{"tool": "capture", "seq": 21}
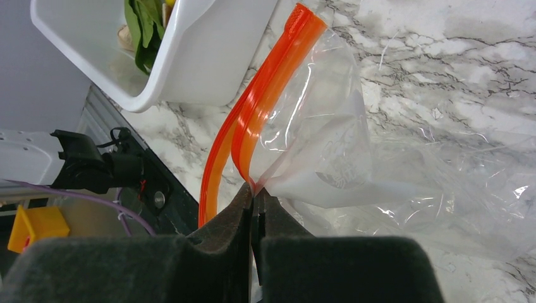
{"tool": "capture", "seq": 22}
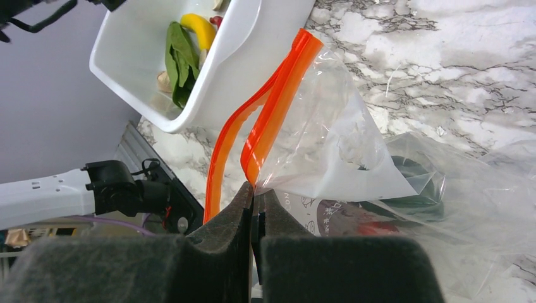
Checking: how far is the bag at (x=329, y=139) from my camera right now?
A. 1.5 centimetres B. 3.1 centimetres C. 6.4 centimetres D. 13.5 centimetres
D. 13.5 centimetres
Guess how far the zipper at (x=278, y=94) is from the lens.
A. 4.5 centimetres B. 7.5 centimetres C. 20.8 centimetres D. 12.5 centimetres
D. 12.5 centimetres
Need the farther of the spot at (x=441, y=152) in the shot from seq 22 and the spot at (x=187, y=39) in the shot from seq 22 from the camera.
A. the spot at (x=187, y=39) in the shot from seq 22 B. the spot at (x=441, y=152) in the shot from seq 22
A. the spot at (x=187, y=39) in the shot from seq 22
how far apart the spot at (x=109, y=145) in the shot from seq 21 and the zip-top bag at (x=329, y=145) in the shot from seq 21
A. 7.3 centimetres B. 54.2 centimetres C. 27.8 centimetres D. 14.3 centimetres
B. 54.2 centimetres
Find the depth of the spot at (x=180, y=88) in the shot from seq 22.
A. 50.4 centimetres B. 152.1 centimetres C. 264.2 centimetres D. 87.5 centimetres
A. 50.4 centimetres
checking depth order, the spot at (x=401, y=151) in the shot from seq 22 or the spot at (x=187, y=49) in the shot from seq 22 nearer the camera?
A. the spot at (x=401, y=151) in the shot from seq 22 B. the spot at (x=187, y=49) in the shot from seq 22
A. the spot at (x=401, y=151) in the shot from seq 22
